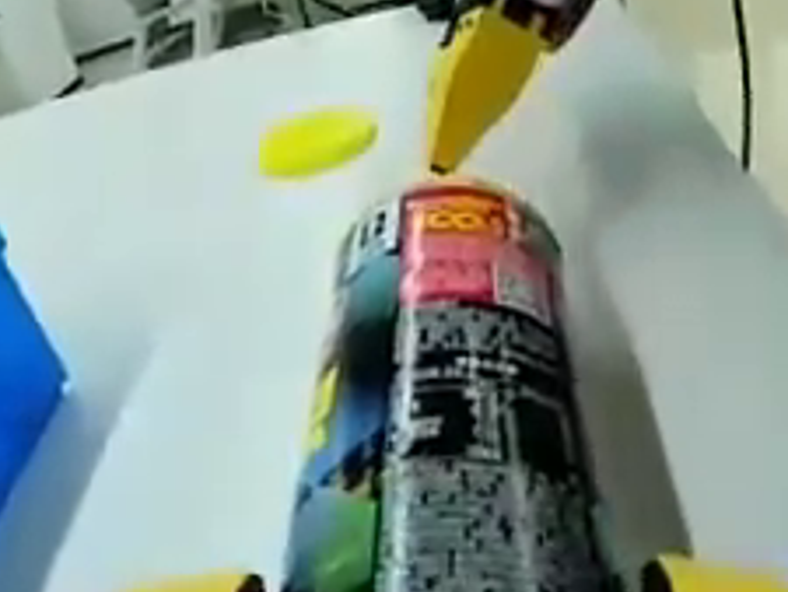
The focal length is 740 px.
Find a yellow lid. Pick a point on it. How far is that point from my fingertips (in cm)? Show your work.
Where the fingertips would meet: pixel (437, 508), depth ~ 12.4 cm
Yellow lid: pixel (313, 141), depth ~ 42.6 cm
Forward = object depth - fingertip depth = 42.6 - 12.4 = 30.2 cm
Right of the fingertips ~ -7.9 cm
Down from the fingertips ~ -9.9 cm
Total distance = sqrt(forward**2 + right**2 + down**2) = sqrt(30.2**2 + (-7.9)**2 + (-9.9)**2) = 32.7 cm
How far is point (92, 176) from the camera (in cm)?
47.7
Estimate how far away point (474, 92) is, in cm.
24.5
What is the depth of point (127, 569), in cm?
18.8
